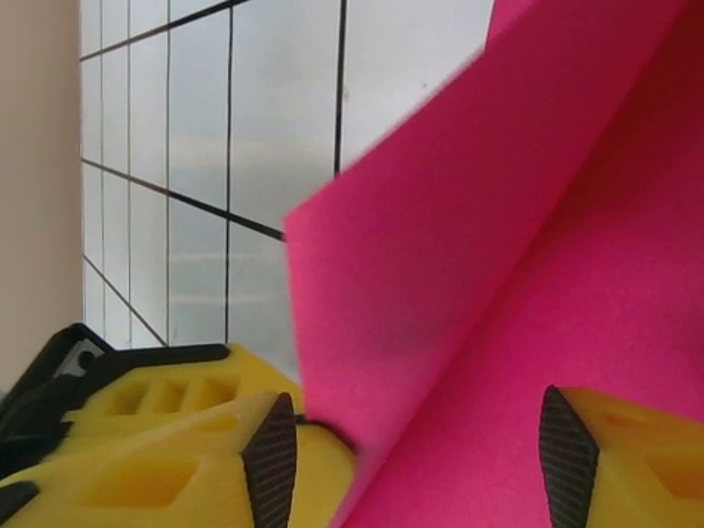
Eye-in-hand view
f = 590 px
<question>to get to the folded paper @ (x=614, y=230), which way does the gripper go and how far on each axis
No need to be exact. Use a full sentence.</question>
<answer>The move is 40 millimeters right, 15 millimeters up and 35 millimeters forward.</answer>
